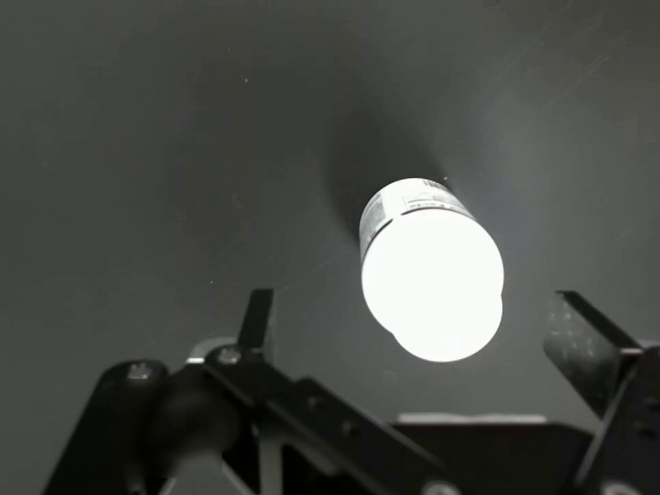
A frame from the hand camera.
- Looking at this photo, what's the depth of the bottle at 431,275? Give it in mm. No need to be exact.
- 184 mm
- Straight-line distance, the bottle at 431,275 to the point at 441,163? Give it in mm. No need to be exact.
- 95 mm
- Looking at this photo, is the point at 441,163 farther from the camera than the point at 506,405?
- nope
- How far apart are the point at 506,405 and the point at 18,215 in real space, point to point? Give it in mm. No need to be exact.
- 305 mm
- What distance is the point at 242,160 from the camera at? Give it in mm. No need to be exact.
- 263 mm
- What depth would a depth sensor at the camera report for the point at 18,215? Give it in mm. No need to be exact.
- 277 mm
